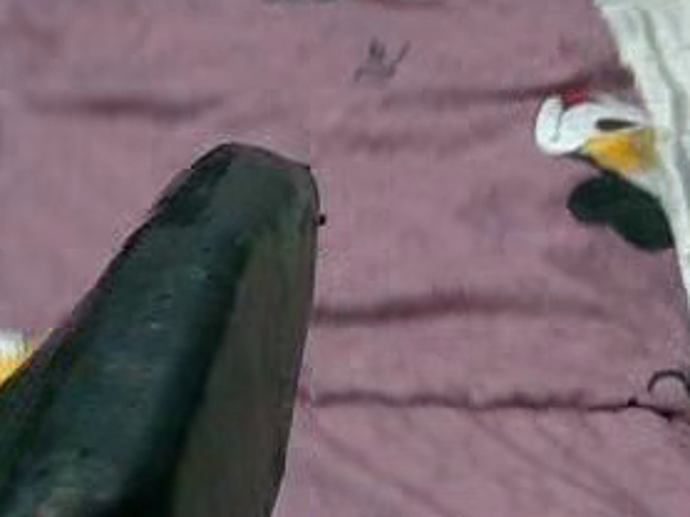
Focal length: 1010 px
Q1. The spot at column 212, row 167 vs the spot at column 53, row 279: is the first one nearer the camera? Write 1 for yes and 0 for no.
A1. 1

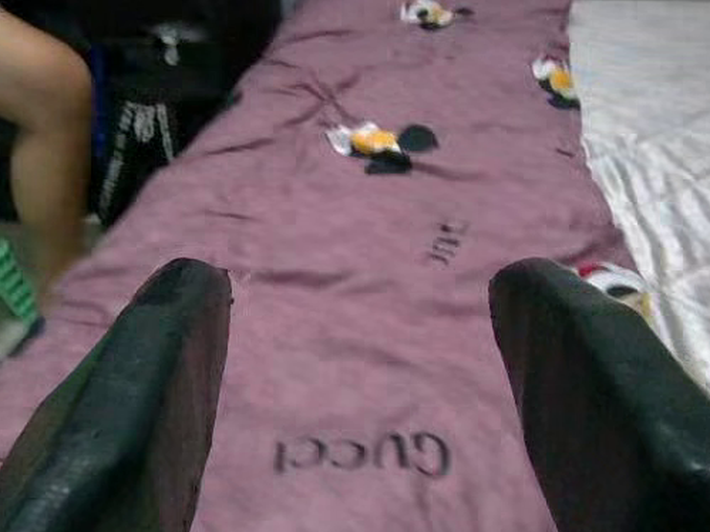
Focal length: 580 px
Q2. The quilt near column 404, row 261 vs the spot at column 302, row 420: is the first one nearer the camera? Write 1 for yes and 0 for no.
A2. 0

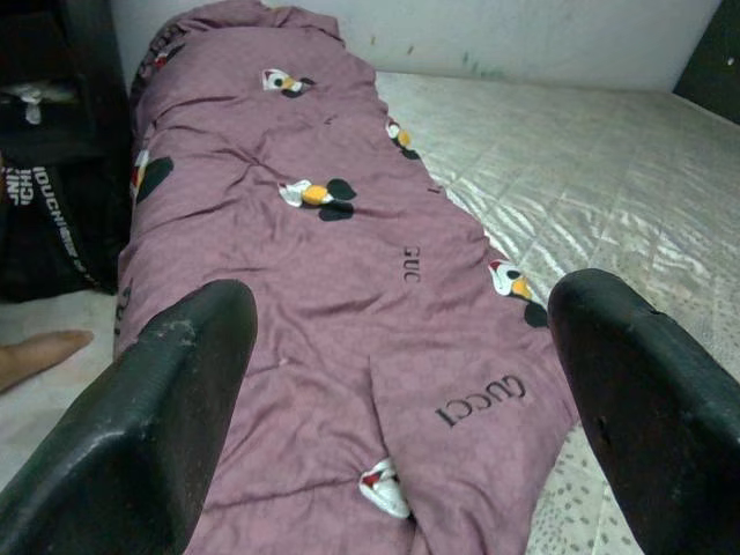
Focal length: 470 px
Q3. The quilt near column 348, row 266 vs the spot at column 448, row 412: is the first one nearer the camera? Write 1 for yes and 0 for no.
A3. 0

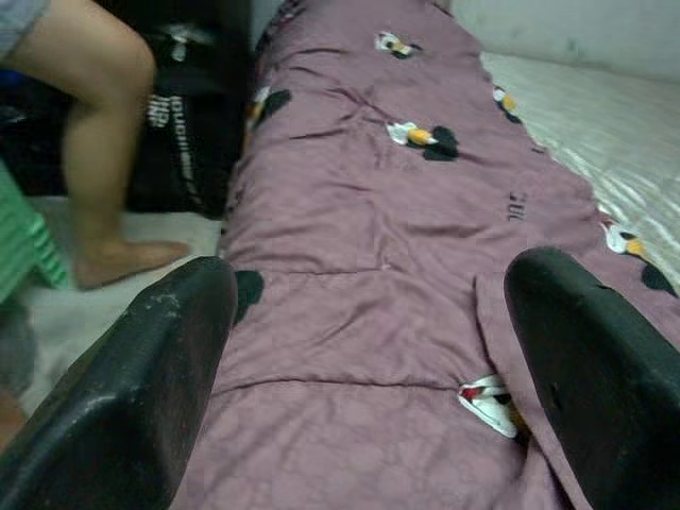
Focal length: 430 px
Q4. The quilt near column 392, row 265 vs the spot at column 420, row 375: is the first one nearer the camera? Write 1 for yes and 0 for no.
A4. 0

